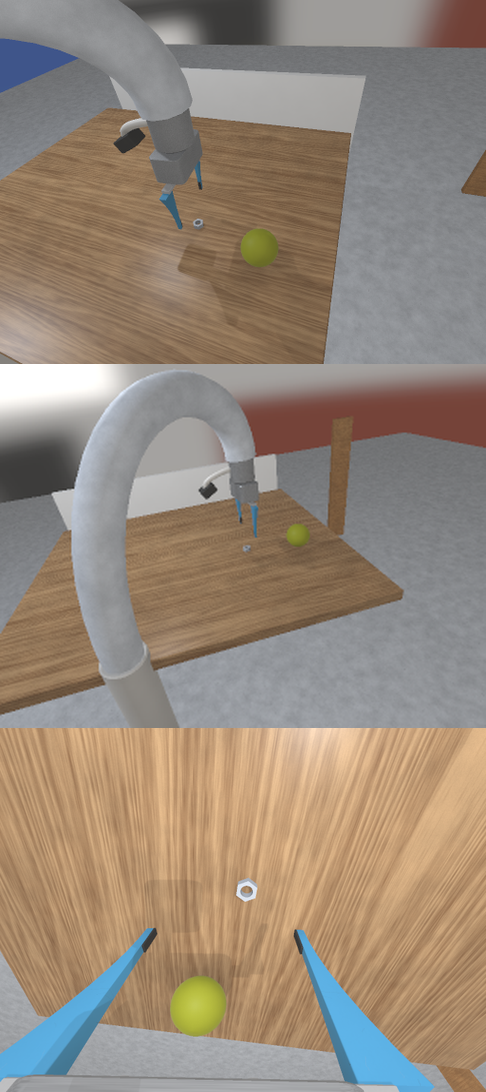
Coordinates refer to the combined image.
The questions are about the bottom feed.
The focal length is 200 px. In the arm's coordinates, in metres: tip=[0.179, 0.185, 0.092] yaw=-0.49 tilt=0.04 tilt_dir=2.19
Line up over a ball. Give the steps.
Ball: at (198, 1006)
Spot straight below the gripper: (233, 892)
Error right in the picture ≈ -0.036 m
Error up in the picture ≈ -0.110 m
Picture right, in the arm's axes = (cos(yaw), sin(yaw)) = (cos(-0.49), sin(-0.49)) = (0.882, -0.471)
Picture up, in the arm's axes = (-sin(yaw), cos(yaw)) = (0.471, 0.882)
Move = error right · picture right + error up · picture up = -0.036 · (0.882, -0.471) + (-0.110) · (0.471, 0.882) = (-0.084, -0.080) m
Goal = tip + move = (0.179, 0.185) + (-0.084, -0.080) = (0.095, 0.105) m
Length of the move = √((-0.084)² + (-0.080)²) = 0.116 m
Lined up before moving (within 0.02 m)? 0.116 ≥ 0.02, so no
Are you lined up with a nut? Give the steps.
Nut: at (249, 895)
Spot straight below the gripper: (233, 892)
Error right in the picture ≈ 0.016 m
Error up in the picture ≈ 0.000 m
Picture right, in the arm's axes = (cos(yaw), sin(yaw)) = (cos(-0.49), sin(-0.49)) = (0.882, -0.471)
Picture up, in the arm's axes = (-sin(yaw), cos(yaw)) = (0.471, 0.882)
Move = error right · picture right + error up · picture up = 0.016 · (0.882, -0.471) + 0.000 · (0.471, 0.882) = (0.014, -0.008) m
Goal = tip + move = (0.179, 0.185) + (0.014, -0.008) = (0.193, 0.177) m
Length of the move = √(0.014² + (-0.008)²) = 0.016 m
Lined up (within 0.02 m)? 0.016 < 0.02, so yes
